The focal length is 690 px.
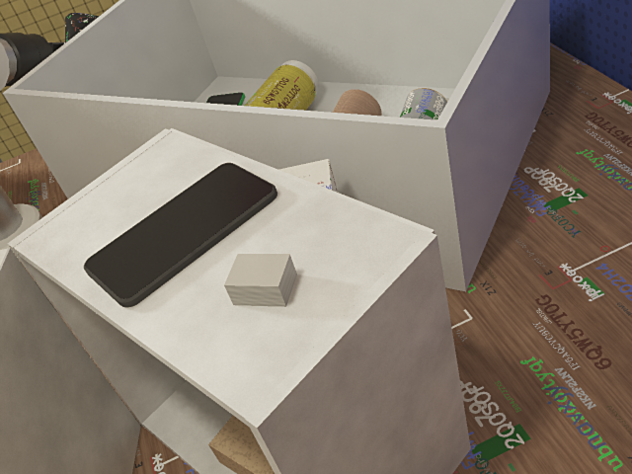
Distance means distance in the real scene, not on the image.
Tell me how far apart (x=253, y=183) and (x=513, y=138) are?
0.438m

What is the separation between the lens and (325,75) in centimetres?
115.1

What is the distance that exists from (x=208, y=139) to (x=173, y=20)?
45.6 centimetres

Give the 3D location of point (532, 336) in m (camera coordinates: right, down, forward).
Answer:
(0.221, 0.101, 0.702)

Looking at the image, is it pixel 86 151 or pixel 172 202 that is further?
pixel 86 151

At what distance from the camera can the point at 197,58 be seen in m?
1.210

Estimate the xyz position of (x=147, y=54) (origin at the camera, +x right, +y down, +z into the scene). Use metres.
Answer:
(-0.269, -0.291, 1.101)

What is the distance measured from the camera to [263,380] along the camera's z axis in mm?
398

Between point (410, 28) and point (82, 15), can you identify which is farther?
point (82, 15)

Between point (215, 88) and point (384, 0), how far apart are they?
370 millimetres

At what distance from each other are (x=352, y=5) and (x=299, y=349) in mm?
752

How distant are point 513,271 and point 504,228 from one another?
70mm

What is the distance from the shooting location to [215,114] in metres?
0.741

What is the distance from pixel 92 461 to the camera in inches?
24.33

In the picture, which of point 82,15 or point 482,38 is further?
point 82,15

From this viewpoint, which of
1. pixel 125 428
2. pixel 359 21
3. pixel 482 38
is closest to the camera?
pixel 125 428

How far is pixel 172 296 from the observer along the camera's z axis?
0.468m

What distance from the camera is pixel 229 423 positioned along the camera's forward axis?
657mm

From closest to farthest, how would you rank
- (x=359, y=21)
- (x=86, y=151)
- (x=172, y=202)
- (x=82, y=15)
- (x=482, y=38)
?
(x=172, y=202), (x=86, y=151), (x=482, y=38), (x=359, y=21), (x=82, y=15)

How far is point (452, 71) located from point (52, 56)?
22.58 inches

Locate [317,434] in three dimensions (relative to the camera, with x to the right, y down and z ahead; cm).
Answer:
(0.1, 12.1, 42.4)

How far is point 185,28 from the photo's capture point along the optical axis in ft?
3.834

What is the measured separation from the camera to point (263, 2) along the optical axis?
3.620ft
